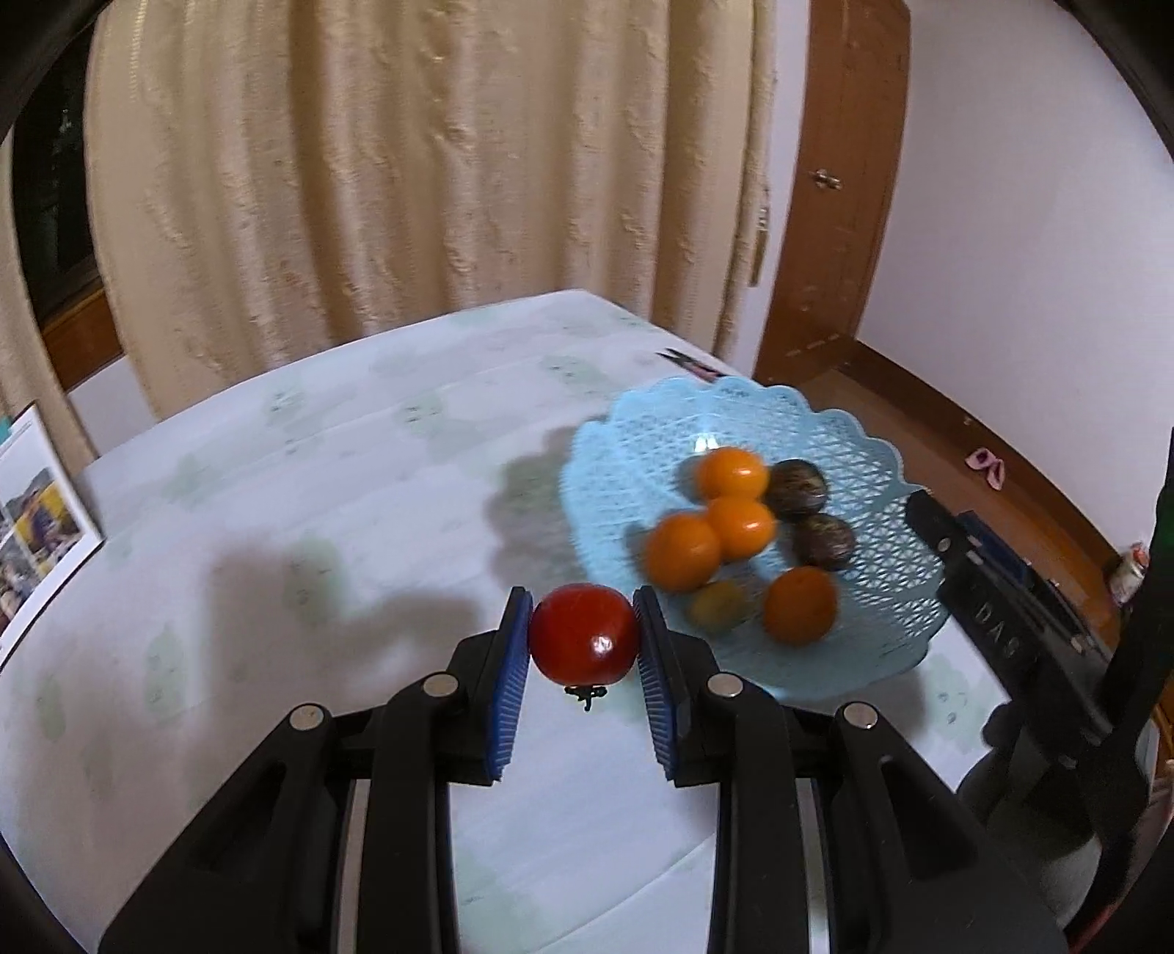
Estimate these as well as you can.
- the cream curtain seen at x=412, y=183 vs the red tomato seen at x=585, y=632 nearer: the red tomato
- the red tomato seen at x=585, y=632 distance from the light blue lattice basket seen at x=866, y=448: 24.4 centimetres
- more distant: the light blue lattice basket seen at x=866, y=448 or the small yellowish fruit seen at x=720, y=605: the light blue lattice basket
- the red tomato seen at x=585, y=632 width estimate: 2.9 centimetres
